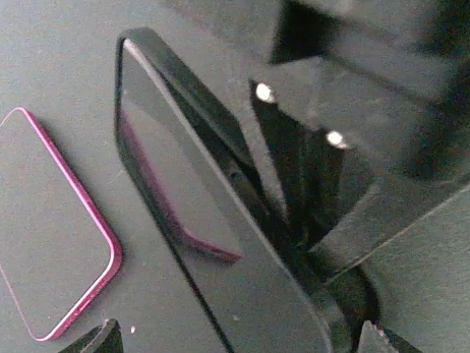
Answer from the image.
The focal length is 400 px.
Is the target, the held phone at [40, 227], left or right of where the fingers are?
Left.

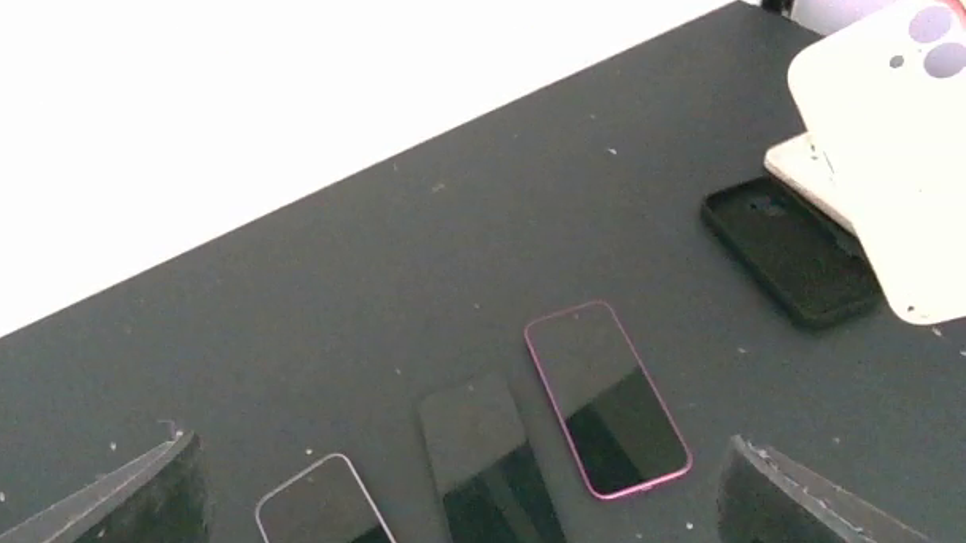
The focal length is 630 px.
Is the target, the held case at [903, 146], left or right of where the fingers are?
Right.

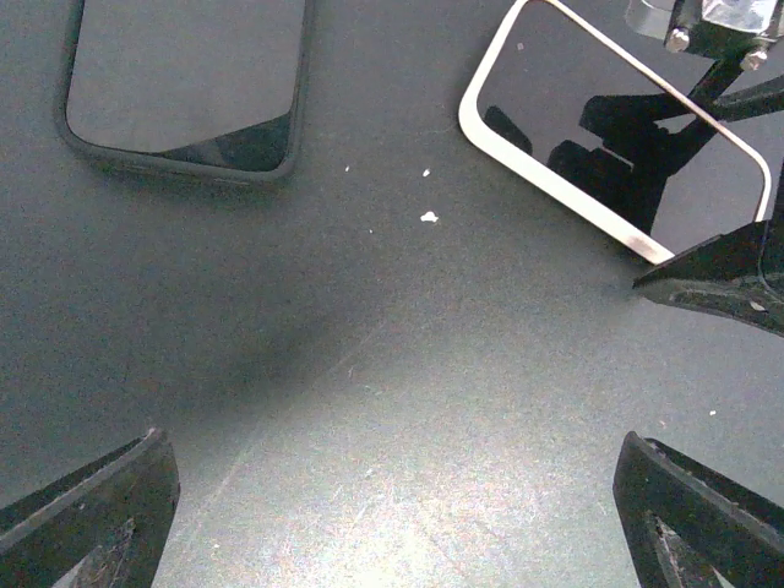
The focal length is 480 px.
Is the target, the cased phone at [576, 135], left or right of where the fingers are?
Right.

